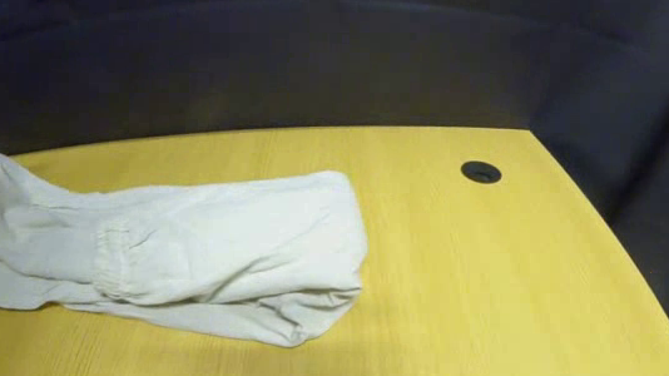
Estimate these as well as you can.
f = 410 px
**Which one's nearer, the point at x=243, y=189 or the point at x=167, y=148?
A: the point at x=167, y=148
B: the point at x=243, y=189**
B

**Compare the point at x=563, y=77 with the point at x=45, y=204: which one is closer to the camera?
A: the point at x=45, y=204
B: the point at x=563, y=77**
A

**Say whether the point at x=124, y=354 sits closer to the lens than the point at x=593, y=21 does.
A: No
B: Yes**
B

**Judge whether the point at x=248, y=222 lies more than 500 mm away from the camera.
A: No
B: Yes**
A

